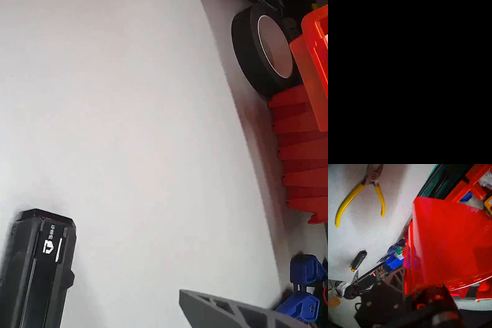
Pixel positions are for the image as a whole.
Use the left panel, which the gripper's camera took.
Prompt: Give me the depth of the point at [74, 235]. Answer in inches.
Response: about 6.8 inches

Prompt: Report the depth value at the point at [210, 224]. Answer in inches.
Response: about 11.6 inches

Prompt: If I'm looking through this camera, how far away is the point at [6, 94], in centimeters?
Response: about 18.0 centimeters

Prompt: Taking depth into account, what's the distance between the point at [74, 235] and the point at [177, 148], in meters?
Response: about 0.136 meters

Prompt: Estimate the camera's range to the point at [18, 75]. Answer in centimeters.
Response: about 18.9 centimeters

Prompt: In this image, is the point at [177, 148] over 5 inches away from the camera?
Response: yes

